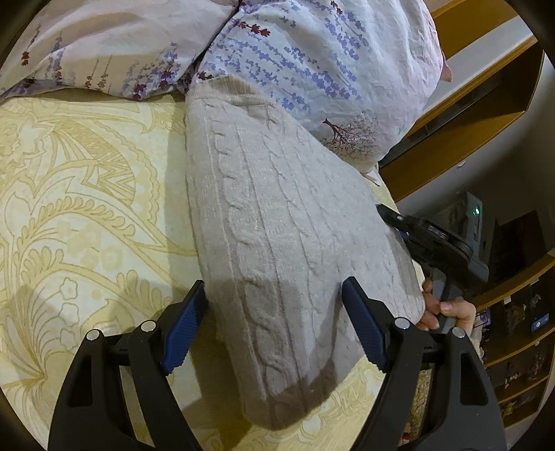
<question>Can you estimate how far point (258, 265) is from point (254, 147)? Use cm. Digits only.</question>
<answer>8.3</answer>
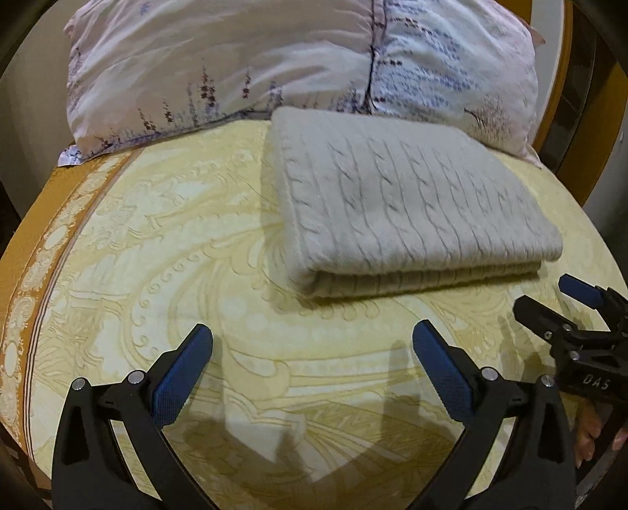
<question>Can you estimate how far point (282, 366) is from point (460, 72)? Use cm. Digits only.</question>
<answer>44.1</answer>
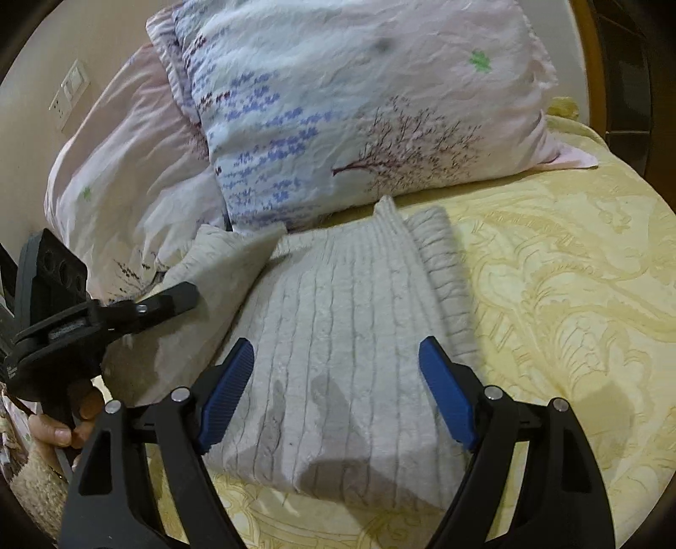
<question>Can you estimate how far point (159, 230) is from point (265, 176)? Use cm. Digits only.</question>
<answer>18.8</answer>
